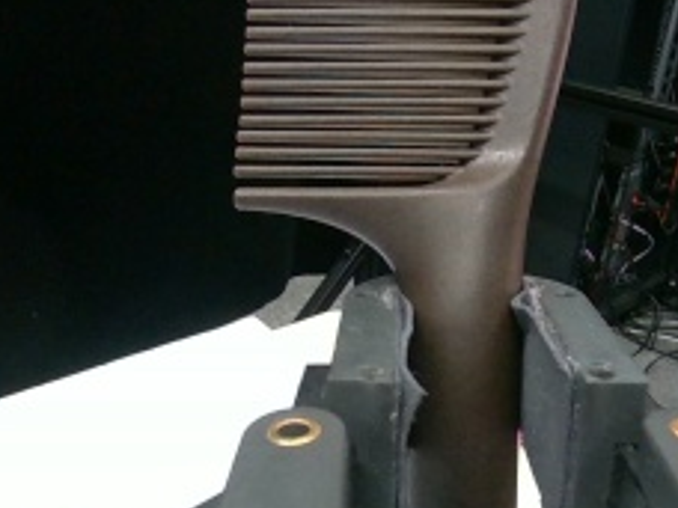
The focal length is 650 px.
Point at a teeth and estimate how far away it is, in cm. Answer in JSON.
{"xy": [382, 31], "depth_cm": 9.3}
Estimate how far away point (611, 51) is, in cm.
133.1
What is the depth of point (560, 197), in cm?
154.4
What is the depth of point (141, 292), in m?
0.486
